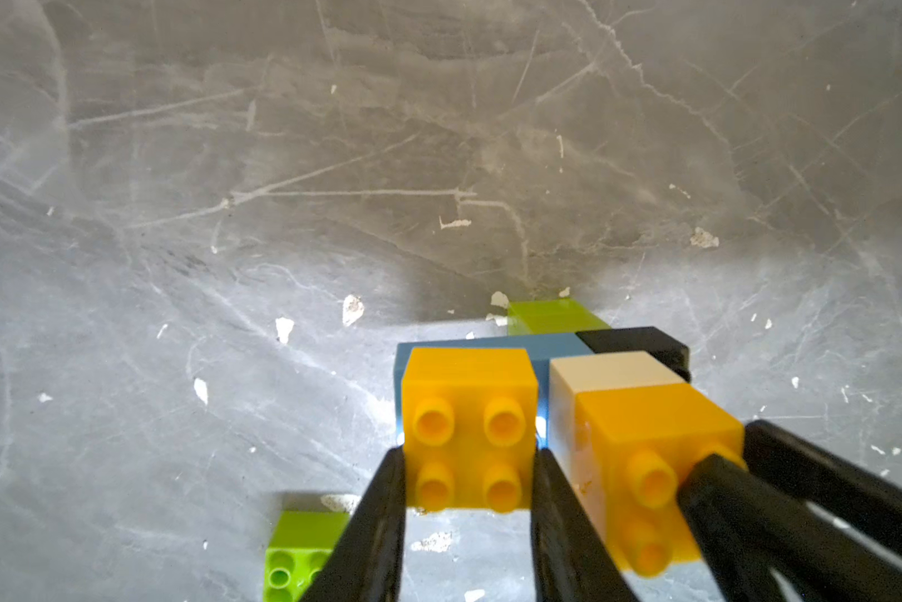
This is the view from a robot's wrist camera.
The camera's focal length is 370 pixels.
Cutting a strip off one side of this photo to lose the yellow brick seen at (467, 390) but keep the lime green lego seen at (308, 531), which side should I cut, left or right? -> right
If I poke the left side of the lime green lego seen at (308, 531), as seen in the image, does it move closer to the yellow brick seen at (467, 390)? -> yes
In OpenGL-style texture coordinates with v = 0 at the bottom of the image, which has the greater v, the yellow brick seen at (467, 390) or the lime green lego seen at (308, 531)? -> the yellow brick
If the two were slid sideways, each keeping its distance from the camera, until they overlapped in the picture, which of the lime green lego seen at (308, 531) or the yellow brick seen at (467, 390) would be partly hidden? -> the lime green lego
